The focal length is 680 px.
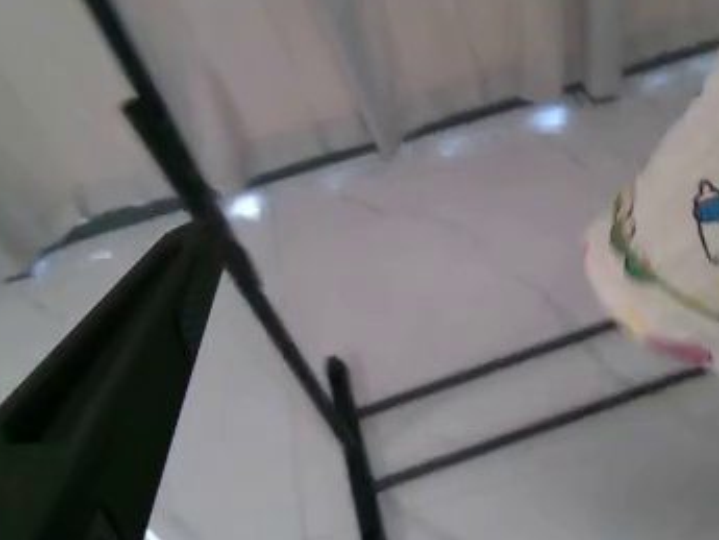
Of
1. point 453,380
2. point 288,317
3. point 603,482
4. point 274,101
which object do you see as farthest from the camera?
point 274,101

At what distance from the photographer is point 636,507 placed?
3.237 feet

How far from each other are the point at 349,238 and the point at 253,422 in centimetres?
46.3

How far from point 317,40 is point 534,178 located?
0.574 m

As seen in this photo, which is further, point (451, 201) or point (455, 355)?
point (451, 201)

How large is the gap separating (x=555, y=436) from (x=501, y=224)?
506 mm

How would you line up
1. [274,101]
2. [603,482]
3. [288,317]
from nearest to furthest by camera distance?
[603,482] → [288,317] → [274,101]

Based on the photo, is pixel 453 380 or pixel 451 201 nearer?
pixel 453 380

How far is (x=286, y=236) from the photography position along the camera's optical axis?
5.157 ft

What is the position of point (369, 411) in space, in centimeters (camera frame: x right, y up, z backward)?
(2.2, -25.2, -121.5)

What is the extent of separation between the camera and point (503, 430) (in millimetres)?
1127

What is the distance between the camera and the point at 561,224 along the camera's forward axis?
4.555 feet

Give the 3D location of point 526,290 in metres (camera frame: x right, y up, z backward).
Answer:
(0.328, -0.041, -1.302)

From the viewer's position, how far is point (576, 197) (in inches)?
56.12

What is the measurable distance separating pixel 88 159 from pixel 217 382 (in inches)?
25.52

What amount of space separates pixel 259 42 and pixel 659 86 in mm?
959

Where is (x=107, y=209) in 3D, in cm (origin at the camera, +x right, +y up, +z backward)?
(-61.7, 15.1, -173.5)

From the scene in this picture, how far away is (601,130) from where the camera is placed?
60.58 inches

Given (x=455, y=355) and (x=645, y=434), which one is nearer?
(x=645, y=434)

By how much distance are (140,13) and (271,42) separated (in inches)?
10.59

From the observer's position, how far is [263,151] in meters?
1.683

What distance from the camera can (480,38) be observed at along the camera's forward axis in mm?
1554

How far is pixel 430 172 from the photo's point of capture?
62.73 inches
